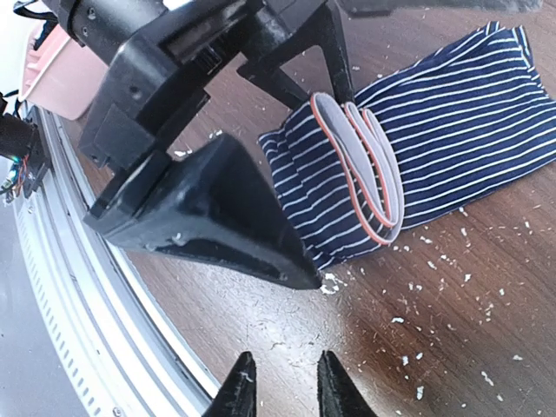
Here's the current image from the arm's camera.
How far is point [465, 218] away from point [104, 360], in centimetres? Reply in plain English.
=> The Euclidean distance from point [465, 218] to point [104, 360] measures 29.4 centimetres.
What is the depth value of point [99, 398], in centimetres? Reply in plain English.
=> From the lens, point [99, 398] is about 19.3 centimetres away.
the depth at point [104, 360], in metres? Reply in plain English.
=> Point [104, 360] is at a depth of 0.202 metres.
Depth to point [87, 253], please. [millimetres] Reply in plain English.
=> Point [87, 253] is at a depth of 238 millimetres.
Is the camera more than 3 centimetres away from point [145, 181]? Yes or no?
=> yes
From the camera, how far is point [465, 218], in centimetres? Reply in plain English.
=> Point [465, 218] lies at roughly 14.6 centimetres from the camera.
